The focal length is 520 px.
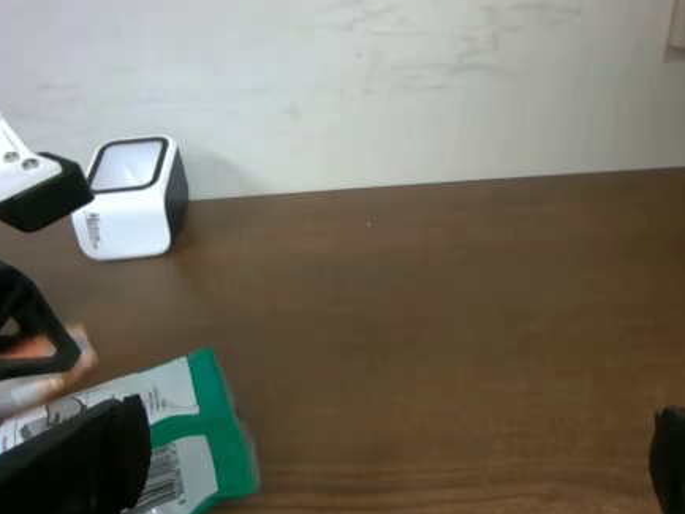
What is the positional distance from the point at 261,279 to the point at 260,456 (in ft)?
0.650

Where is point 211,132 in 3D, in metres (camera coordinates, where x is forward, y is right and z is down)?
(0.605, -0.150, -0.145)

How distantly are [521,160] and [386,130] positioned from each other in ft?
0.543

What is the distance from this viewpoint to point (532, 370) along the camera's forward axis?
336 mm

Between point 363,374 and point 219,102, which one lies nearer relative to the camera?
point 363,374

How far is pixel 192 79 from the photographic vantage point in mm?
574

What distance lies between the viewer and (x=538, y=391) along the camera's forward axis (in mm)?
320

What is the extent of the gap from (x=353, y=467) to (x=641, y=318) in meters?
0.241

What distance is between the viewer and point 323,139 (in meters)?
0.601

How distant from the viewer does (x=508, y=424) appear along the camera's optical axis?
0.985 feet

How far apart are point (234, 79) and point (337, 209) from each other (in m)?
0.181

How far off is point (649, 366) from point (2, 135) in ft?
1.369

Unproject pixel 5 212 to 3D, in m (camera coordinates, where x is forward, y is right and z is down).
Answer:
(0.284, -0.177, -0.024)

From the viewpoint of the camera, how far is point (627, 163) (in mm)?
589

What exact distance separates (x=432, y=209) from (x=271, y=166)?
202 mm

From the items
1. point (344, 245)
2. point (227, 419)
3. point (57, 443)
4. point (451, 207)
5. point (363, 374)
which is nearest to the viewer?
point (57, 443)

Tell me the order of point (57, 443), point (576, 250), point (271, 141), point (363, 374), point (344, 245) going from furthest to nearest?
point (271, 141)
point (344, 245)
point (576, 250)
point (363, 374)
point (57, 443)

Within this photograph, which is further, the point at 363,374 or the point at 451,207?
the point at 451,207

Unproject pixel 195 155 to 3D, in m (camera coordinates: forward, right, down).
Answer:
(0.622, -0.173, -0.121)

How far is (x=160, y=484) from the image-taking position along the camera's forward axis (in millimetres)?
278

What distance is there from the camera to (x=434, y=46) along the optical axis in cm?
53.6

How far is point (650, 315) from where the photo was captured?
36.8 centimetres

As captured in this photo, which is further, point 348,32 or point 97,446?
point 348,32
